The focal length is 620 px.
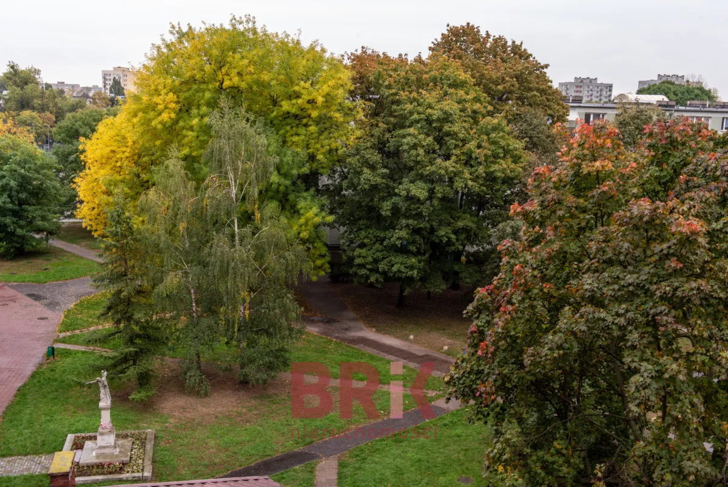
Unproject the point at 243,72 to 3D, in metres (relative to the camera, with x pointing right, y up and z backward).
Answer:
(-4.82, 6.83, -24.92)

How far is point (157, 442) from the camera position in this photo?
51.4 ft

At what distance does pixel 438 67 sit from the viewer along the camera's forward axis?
27391mm

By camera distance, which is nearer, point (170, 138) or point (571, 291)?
point (571, 291)

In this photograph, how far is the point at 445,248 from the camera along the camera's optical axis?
26297 mm

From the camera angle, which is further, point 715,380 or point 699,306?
point 715,380

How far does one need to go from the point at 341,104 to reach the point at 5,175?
1940 centimetres

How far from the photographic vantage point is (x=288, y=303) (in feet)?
59.9

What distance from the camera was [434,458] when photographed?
15.7 meters

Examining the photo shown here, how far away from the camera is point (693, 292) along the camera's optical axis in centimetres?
822

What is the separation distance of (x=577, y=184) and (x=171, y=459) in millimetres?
11145

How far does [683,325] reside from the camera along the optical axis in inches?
334

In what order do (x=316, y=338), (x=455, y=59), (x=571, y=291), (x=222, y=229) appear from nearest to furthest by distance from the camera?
(x=571, y=291)
(x=222, y=229)
(x=316, y=338)
(x=455, y=59)

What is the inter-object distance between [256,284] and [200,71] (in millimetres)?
11062

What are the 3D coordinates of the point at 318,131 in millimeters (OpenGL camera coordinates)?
(-1913, 4739, -26375)

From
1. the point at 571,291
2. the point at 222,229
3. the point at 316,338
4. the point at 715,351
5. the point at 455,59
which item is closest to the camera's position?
the point at 715,351

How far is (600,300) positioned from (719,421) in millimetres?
2342

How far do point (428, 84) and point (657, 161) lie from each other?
17.9 meters

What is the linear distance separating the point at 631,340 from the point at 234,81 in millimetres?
19790

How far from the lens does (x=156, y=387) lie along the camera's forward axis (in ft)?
62.6

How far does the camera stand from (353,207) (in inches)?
1070

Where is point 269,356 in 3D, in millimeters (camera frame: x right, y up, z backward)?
(-2869, -3419, -18828)

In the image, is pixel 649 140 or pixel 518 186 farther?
pixel 518 186
